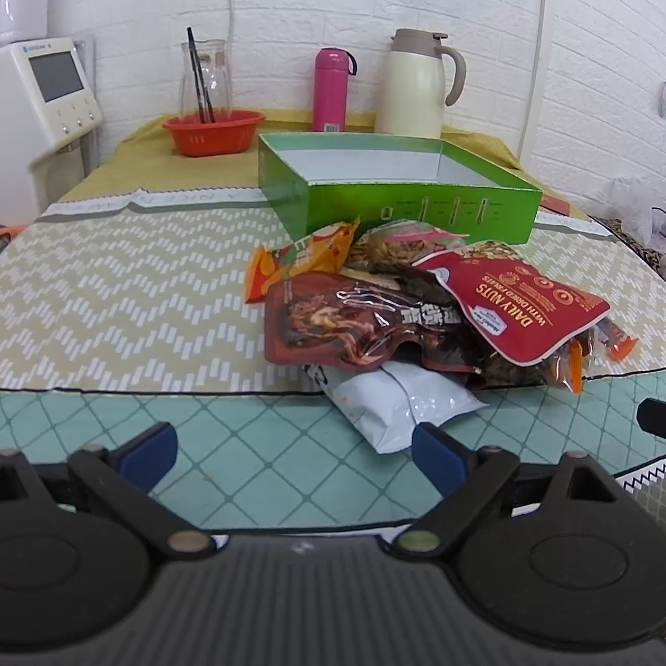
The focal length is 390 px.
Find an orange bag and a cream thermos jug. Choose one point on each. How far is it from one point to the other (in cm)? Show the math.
Orange bag: at (299, 260), depth: about 28.8 cm
Cream thermos jug: at (421, 81), depth: about 58.3 cm
Difference across the image: about 45.0 cm
Depth difference = 58.3 - 28.8 = 29.5 cm
Total distance = sqrt(difference across the image^2 + depth difference^2) = sqrt(45.0^2 + 29.5^2) = 53.8 cm
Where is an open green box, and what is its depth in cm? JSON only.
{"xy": [399, 202], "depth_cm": 32.5}
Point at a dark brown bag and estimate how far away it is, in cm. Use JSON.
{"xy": [347, 324], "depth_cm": 21.6}
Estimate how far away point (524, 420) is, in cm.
21.1
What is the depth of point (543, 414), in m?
0.214
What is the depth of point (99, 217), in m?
0.408
